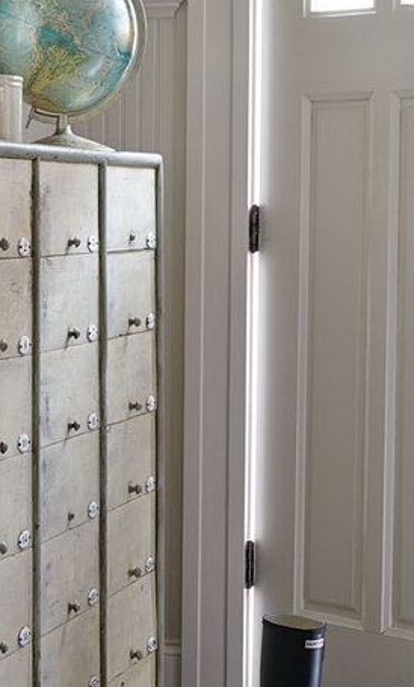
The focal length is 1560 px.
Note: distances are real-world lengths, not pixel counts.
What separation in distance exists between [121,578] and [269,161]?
123 cm

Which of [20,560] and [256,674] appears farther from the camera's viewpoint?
[256,674]

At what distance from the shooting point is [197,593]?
4354 millimetres

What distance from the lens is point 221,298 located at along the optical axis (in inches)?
168

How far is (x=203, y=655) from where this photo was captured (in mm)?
4361

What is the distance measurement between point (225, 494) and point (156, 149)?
98 centimetres

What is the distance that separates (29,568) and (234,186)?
1405 mm

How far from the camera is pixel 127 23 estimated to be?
12.3 feet

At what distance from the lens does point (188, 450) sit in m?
4.34

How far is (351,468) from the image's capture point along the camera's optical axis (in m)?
4.17

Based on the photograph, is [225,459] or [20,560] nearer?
[20,560]

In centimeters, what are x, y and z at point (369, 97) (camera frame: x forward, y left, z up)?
(410, -42, 64)

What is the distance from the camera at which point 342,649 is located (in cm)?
421

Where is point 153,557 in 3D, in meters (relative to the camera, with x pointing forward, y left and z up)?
(3.99, 0.14, -0.55)

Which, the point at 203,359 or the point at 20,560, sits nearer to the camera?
the point at 20,560

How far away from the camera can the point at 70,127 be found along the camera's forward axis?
416 cm

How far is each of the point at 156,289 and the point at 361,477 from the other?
75cm

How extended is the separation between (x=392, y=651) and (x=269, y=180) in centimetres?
130

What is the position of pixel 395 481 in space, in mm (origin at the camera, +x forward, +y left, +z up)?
(4106, -492, -362)

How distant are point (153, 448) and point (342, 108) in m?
1.03

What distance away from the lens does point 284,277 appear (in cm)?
424
